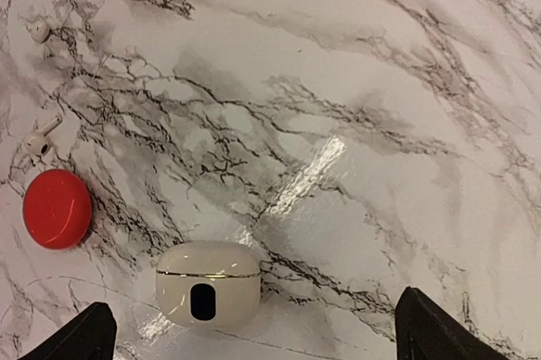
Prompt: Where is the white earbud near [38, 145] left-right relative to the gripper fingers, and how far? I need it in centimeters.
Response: left by 13.5

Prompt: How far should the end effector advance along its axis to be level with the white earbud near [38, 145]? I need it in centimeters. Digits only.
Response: 10.8

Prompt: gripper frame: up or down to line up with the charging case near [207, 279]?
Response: down

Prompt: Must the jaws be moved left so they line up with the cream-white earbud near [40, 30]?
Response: Yes.

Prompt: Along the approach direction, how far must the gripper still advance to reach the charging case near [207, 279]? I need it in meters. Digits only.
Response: 0.044

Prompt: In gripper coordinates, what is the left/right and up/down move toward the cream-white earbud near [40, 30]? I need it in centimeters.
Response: left by 16.1, then up by 9.3

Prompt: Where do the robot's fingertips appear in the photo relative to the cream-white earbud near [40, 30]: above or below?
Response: Below.

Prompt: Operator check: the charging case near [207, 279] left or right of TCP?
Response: left

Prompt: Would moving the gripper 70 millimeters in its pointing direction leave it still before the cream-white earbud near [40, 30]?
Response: Yes.

